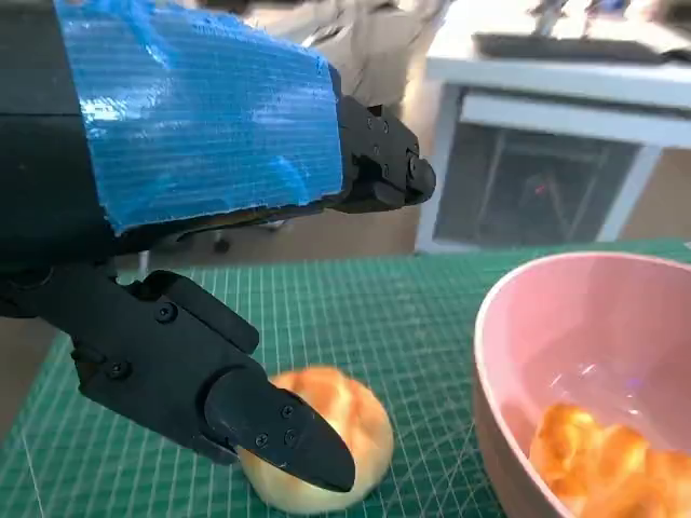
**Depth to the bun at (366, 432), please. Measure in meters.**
About 0.207 m.

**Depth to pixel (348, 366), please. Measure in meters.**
About 0.287 m.

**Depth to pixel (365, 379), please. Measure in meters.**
About 0.278 m.

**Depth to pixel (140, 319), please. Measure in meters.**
About 0.077 m.

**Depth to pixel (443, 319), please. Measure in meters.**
About 0.328 m.

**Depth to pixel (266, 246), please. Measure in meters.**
About 1.523 m.

